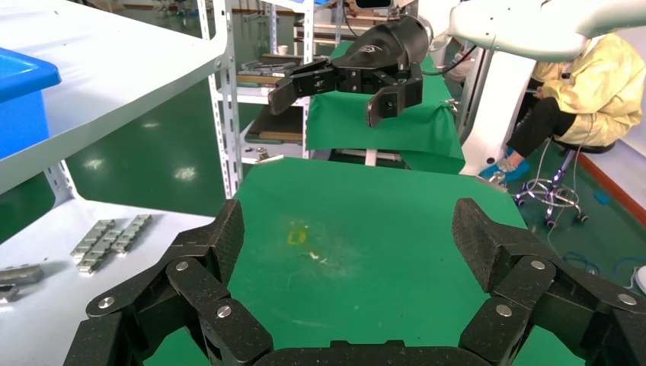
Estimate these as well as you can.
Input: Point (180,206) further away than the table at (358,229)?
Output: yes
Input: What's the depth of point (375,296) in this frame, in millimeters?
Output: around 494 mm
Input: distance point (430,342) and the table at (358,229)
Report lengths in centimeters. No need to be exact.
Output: around 23 cm
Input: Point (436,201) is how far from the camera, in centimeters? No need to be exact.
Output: around 70 cm
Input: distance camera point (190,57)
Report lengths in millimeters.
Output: around 496 mm
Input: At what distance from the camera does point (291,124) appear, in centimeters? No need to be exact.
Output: around 197 cm
